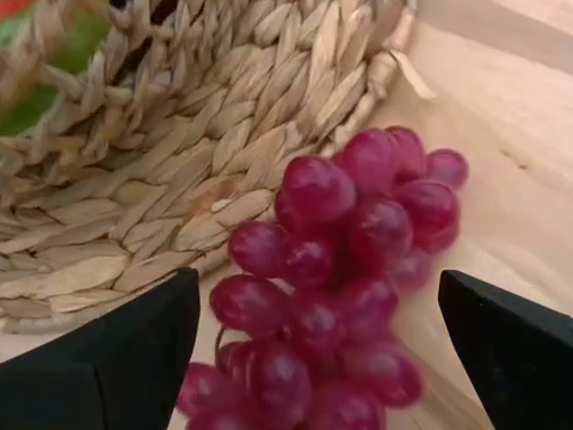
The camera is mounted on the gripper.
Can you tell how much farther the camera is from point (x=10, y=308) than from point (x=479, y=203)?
Roughly 32 millimeters.

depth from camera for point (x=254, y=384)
Roughly 97 millimeters.

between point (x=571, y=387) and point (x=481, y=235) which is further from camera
Point (x=481, y=235).

